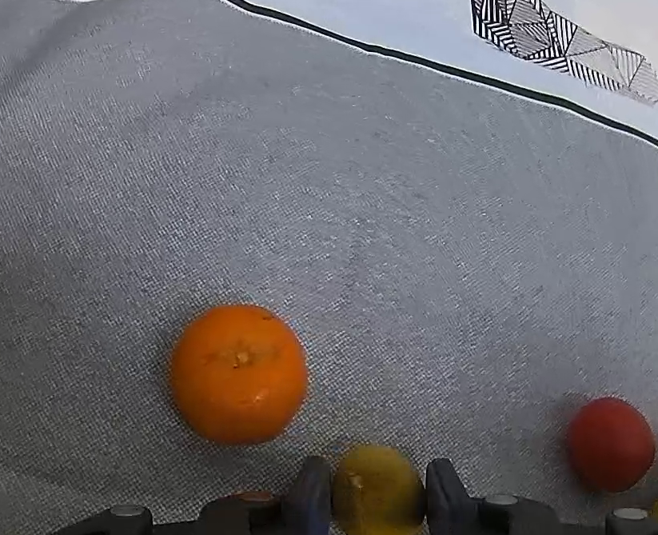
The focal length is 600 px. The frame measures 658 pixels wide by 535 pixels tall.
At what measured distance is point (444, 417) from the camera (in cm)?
19.1

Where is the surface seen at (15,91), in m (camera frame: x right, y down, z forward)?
(-0.127, -0.073, 0.210)

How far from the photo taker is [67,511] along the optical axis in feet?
0.494

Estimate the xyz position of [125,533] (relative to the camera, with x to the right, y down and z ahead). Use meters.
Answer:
(-0.034, 0.042, 0.085)

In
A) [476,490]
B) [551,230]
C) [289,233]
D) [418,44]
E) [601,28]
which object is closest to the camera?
[476,490]

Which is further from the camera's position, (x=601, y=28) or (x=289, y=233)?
(x=601, y=28)

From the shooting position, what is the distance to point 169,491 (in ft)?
0.526

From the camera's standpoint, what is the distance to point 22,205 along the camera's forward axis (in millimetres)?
189

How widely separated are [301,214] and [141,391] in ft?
0.274

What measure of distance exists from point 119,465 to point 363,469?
0.074m

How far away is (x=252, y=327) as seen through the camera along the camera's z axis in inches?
6.34

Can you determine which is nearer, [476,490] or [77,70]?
[476,490]

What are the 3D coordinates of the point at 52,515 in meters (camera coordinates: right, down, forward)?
(-0.082, 0.069, 0.149)

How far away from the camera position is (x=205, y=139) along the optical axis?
0.217 metres

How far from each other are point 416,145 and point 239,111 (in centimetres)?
7.3

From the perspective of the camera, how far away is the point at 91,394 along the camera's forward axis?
16.8cm

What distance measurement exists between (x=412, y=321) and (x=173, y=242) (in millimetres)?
86

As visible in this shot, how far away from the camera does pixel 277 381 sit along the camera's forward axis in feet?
0.517

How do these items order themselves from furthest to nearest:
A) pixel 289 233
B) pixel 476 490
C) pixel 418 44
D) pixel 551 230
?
pixel 418 44
pixel 551 230
pixel 289 233
pixel 476 490

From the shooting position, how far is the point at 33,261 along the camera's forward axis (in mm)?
182

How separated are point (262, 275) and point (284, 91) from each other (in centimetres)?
8.3

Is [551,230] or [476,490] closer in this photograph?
[476,490]

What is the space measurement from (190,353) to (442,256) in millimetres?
104
